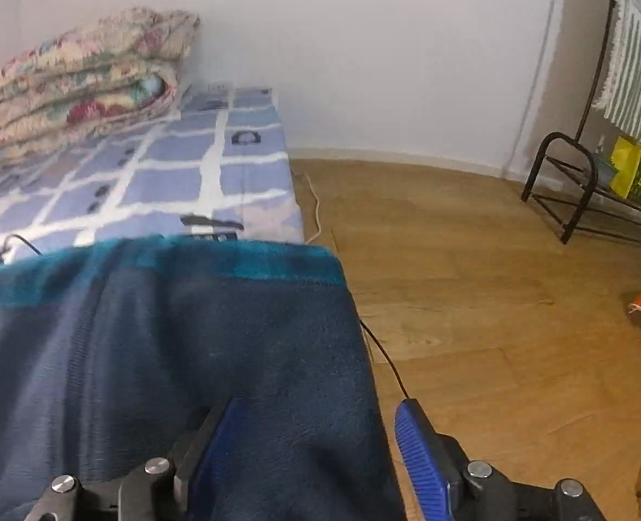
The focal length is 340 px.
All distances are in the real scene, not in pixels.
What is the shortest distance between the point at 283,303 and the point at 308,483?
90mm

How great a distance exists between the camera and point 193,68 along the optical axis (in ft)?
3.501

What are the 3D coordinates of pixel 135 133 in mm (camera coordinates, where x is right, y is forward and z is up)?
(-423, 661, 312)

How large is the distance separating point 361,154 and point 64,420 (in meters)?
1.466

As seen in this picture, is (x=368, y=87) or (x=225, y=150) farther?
(x=368, y=87)

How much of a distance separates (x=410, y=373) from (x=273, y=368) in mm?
552

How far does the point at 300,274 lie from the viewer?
18.8 cm

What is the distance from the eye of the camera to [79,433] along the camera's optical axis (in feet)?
0.326

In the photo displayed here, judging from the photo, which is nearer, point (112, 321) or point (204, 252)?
point (112, 321)

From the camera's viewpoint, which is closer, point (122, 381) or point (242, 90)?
point (122, 381)

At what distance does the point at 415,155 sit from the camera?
4.857 feet

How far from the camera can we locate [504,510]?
48 mm

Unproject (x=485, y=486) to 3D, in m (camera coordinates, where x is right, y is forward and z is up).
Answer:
(0.039, 0.057, -0.050)

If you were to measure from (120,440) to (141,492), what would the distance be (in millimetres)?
69

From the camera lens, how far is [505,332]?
737 mm

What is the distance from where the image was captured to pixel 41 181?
497 mm

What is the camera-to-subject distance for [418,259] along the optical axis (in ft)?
3.013

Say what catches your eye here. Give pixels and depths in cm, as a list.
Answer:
- black clothes rack (586, 195): 103.2 cm
- wood floor (476, 289): 84.9 cm
